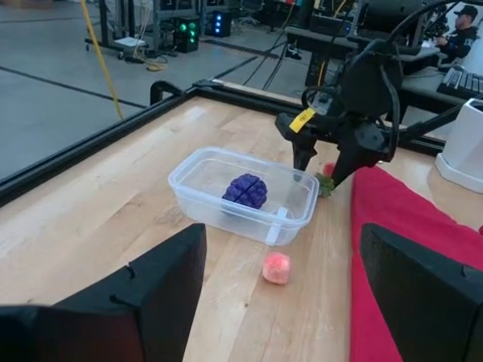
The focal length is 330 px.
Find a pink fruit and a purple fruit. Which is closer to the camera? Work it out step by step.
Pink fruit: pixel (277, 260), depth ≈ 32.8 cm
Purple fruit: pixel (246, 192), depth ≈ 39.8 cm
Depths: 32.8 < 39.8
Closer to the camera: pink fruit
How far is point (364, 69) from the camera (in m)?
0.340
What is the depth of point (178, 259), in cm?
7.9
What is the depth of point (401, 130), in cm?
73.1
